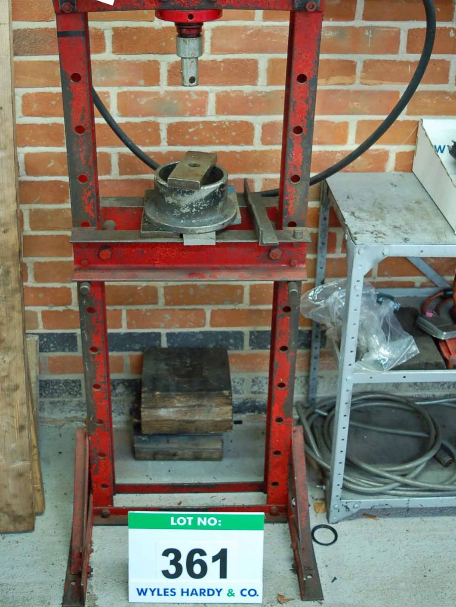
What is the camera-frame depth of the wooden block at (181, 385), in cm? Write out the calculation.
Edges: (141, 390), (231, 390)
Physical size across the line of sight ≈ 24.5 cm
Size in pixels = 231 - 141 = 90 px
Focal length ≈ 790 px
Depth = focal length * physical size / size in pixels = 790 * 24.5 / 90 = 215.1 cm
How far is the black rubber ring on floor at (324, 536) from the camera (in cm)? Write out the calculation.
Edges: (311, 535), (338, 535)
Physical size across the line of sight ≈ 7.0 cm
Size in pixels = 338 - 311 = 27 px
Depth = focal length * physical size / size in pixels = 790 * 7.0 / 27 = 204.8 cm
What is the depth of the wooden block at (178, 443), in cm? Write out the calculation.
Edges: (132, 440), (223, 444)
Physical size across the line of sight ≈ 25.3 cm
Size in pixels = sqrt((223 - 132)^2 + (444 - 440)^2) = 91 px
Depth = focal length * physical size / size in pixels = 790 * 25.3 / 91 = 219.6 cm
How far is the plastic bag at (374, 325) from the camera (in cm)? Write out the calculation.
Edges: (323, 283), (405, 363)
Physical size across the line of sight ≈ 30.7 cm
Size in pixels = sqrt((405 - 323)^2 + (363 - 283)^2) = 115 px
Depth = focal length * physical size / size in pixels = 790 * 30.7 / 115 = 210.9 cm
